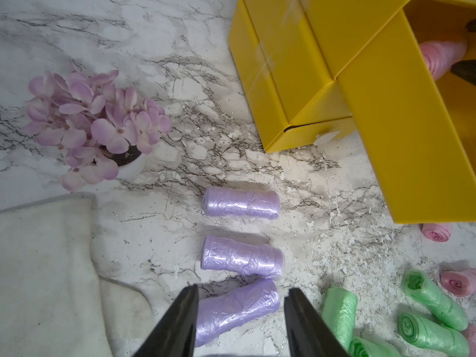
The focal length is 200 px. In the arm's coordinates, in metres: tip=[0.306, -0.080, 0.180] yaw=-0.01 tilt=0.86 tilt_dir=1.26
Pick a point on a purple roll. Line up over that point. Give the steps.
Purple roll: at (225, 311)
Going straight down, the gripper lands at: (195, 272)
Offset right in the image ≈ 0.031 m
Offset up in the image ≈ -0.036 m
Image right, in the arm's axes = (cos(yaw), sin(yaw)) = (cos(-0.01), sin(-0.01)) = (1.000, -0.010)
Image up, in the arm's axes = (-sin(yaw), cos(yaw)) = (0.010, 1.000)
Move = offset right × image right + offset up × image up = 0.031 × (1.000, -0.010) + (-0.036) × (0.010, 1.000) = (0.031, -0.036) m
New position = tip + move = (0.306, -0.080) + (0.031, -0.036) = (0.337, -0.116) m
Length of the move = √(0.031² + (-0.036)²) = 0.048 m
Lined up before the move (within 0.02 m)? 0.048 ≥ 0.02, so no
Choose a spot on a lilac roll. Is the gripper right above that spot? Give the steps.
Lilac roll: at (225, 254)
Going straight down, the gripper lands at: (195, 272)
Offset right in the image ≈ 0.030 m
Offset up in the image ≈ 0.018 m
Image right, in the arm's axes = (cos(yaw), sin(yaw)) = (cos(-0.01), sin(-0.01)) = (1.000, -0.010)
Image up, in the arm's axes = (-sin(yaw), cos(yaw)) = (0.010, 1.000)
Move = offset right × image right + offset up × image up = 0.030 × (1.000, -0.010) + 0.018 × (0.010, 1.000) = (0.030, 0.018) m
New position = tip + move = (0.306, -0.080) + (0.030, 0.018) = (0.336, -0.062) m
Length of the move = √(0.030² + 0.018²) = 0.035 m
Lined up (within 0.02 m)? 0.035 ≥ 0.02, so no
